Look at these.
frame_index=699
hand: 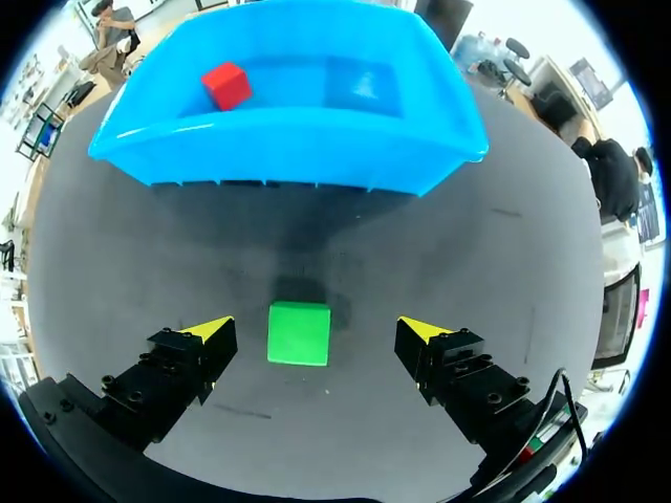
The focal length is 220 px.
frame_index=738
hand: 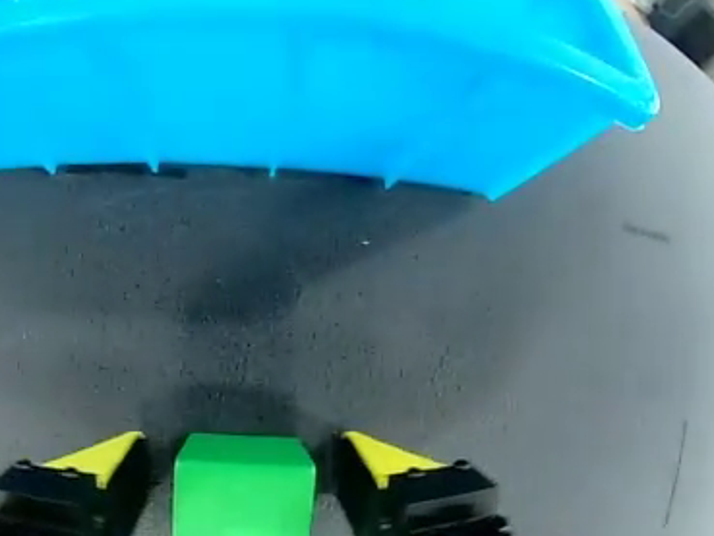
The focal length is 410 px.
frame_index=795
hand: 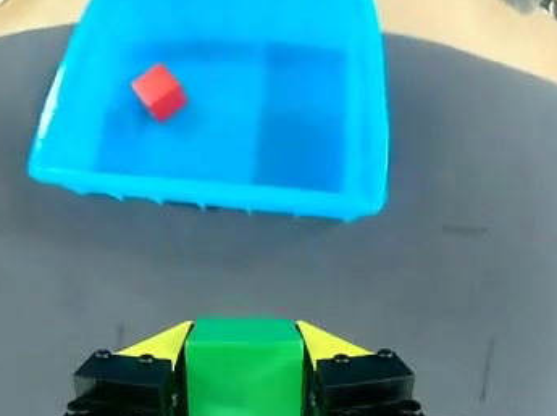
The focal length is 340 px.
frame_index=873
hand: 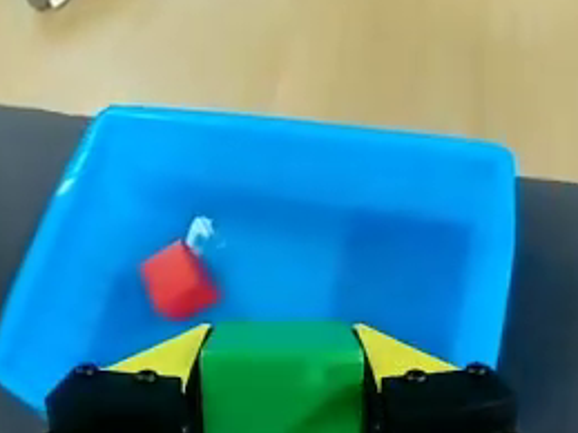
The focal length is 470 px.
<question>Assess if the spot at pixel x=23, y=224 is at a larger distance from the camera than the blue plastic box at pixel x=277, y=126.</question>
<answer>yes</answer>
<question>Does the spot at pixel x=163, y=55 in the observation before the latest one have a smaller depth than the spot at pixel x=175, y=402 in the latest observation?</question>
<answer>no</answer>
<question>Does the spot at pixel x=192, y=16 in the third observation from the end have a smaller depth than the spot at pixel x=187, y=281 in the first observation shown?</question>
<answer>yes</answer>
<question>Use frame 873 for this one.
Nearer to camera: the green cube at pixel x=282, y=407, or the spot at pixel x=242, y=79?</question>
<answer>green cube at pixel x=282, y=407</answer>
